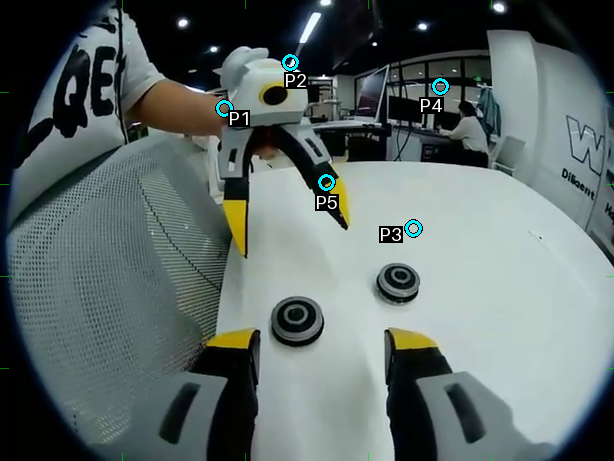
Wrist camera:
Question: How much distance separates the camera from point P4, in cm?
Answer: 236.0

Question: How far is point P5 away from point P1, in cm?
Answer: 15.9

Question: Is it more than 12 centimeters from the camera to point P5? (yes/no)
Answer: Yes

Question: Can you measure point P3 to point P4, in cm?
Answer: 394.6

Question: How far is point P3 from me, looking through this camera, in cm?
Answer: 28.0

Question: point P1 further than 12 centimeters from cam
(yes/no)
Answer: Yes

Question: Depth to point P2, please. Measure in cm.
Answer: 319.9

